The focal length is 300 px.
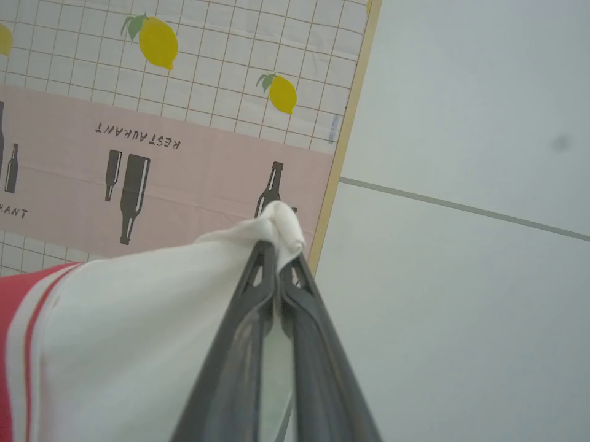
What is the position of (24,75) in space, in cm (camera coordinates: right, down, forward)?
(-55.2, -30.0, 55.9)

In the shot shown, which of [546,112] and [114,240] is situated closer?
[114,240]

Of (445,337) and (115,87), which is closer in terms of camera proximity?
(115,87)

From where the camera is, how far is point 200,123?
59.3cm

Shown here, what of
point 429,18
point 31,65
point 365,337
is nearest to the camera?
point 31,65

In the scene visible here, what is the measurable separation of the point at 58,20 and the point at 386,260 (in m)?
0.890

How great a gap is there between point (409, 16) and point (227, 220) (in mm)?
578

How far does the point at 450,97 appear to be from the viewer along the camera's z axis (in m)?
0.691

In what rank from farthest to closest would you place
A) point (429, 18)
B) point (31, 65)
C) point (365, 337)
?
point (365, 337) → point (429, 18) → point (31, 65)

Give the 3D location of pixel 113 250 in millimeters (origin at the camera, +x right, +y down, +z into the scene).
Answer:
(-371, 60, 592)

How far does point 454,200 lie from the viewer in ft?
2.409

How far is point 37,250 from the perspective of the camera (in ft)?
1.912

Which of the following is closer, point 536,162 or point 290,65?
point 290,65

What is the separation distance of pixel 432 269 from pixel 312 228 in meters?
0.356

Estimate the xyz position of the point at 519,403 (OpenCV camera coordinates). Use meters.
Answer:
(0.587, 0.478, 0.824)

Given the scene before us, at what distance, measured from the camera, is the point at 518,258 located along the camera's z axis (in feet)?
2.539

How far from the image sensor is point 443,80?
26.89 inches

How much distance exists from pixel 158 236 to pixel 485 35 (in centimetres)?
81.2

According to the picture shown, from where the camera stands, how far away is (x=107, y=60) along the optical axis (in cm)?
57.3

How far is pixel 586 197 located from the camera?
2.420ft

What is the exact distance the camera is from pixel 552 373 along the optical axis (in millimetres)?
818

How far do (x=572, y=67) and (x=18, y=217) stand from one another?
1243mm

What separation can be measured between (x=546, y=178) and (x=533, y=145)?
0.082 m
